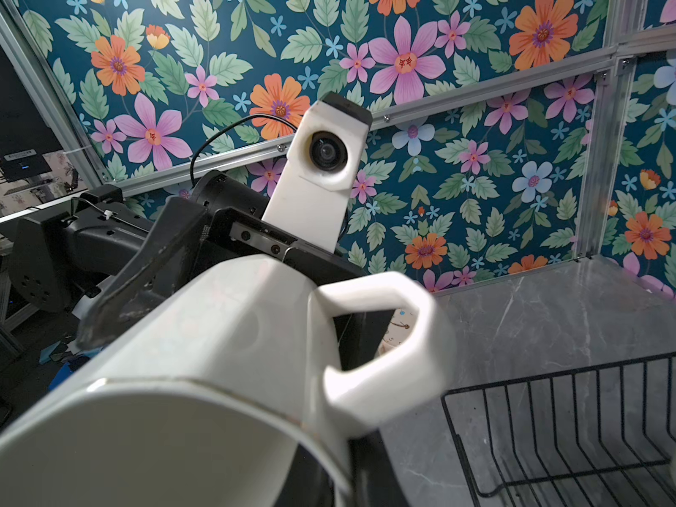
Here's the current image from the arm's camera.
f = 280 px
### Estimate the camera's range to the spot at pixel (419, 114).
527 mm

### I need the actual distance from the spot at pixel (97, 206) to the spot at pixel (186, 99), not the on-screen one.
353 mm

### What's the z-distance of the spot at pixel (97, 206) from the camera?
280 mm

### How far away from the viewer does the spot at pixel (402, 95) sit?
549 mm

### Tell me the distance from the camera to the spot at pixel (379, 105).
556 mm

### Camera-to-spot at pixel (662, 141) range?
486 mm

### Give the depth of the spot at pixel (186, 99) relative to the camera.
539 mm

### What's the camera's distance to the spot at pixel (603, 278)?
584 mm

